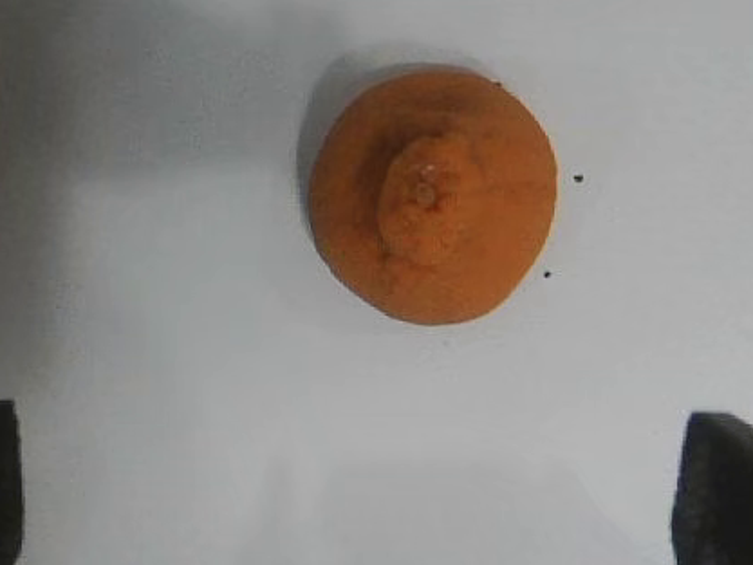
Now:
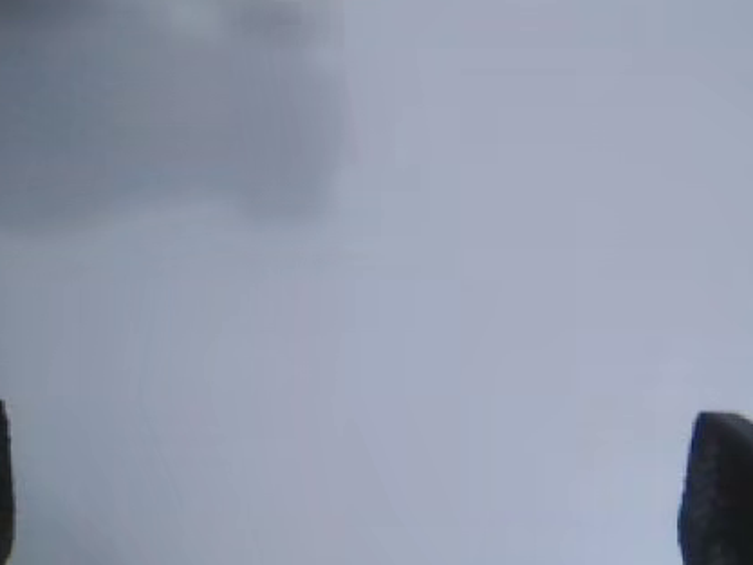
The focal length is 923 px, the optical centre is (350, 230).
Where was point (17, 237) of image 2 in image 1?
out of view
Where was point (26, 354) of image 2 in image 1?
out of view
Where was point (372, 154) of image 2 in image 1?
out of view
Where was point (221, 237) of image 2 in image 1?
out of view
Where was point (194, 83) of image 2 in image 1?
out of view
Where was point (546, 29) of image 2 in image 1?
out of view
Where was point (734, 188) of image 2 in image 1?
out of view
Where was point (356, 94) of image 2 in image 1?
out of view
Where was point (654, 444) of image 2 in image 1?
out of view
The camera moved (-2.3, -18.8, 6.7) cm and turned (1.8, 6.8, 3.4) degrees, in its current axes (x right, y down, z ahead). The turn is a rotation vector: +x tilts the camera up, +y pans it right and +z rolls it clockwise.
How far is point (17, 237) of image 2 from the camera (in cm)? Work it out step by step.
Match in image 1: out of view, so can't triangulate
Depth by eye ≈ 28.1 cm
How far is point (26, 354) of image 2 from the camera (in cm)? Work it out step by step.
Match in image 1: out of view, so can't triangulate
Depth by eye ≈ 28.0 cm
